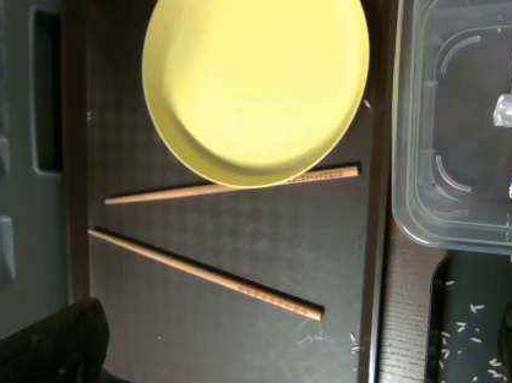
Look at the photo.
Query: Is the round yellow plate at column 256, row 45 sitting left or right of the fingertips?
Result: left
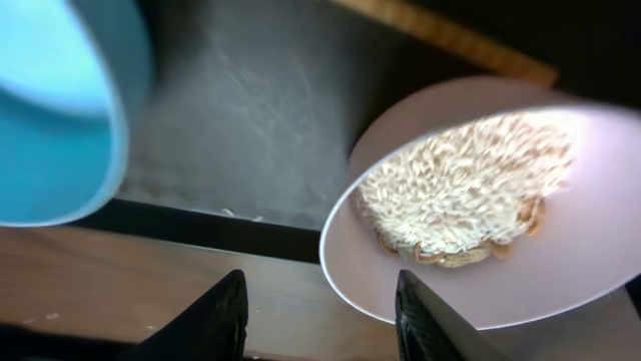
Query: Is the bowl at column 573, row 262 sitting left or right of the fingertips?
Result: right
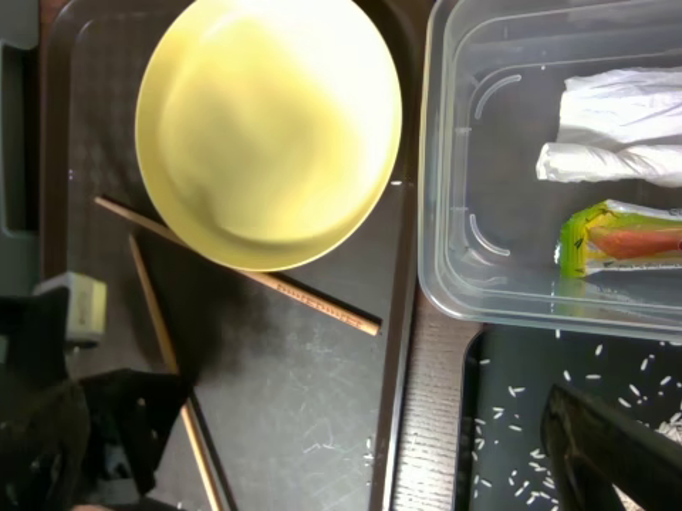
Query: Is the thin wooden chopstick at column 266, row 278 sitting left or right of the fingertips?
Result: left
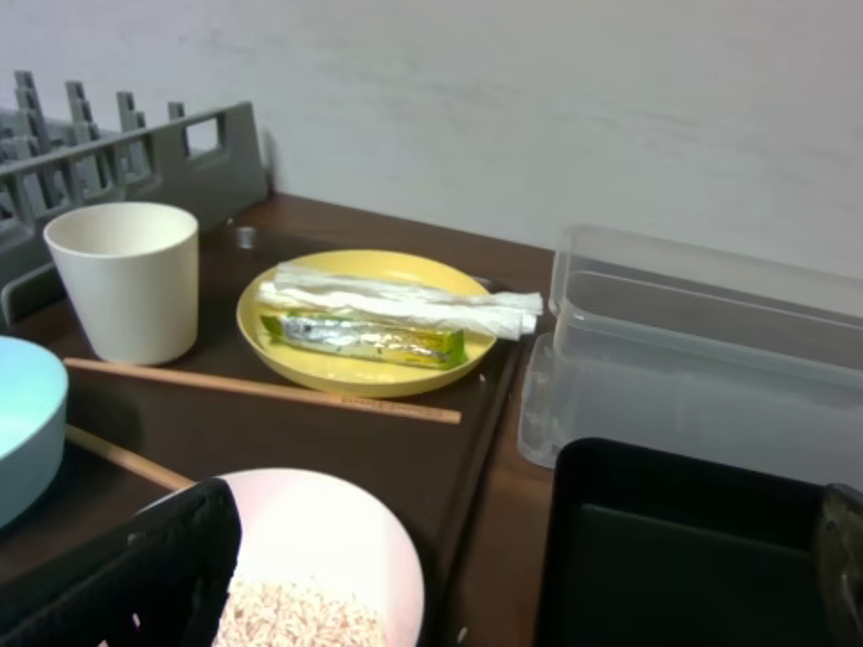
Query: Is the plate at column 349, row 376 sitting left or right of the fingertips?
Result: left
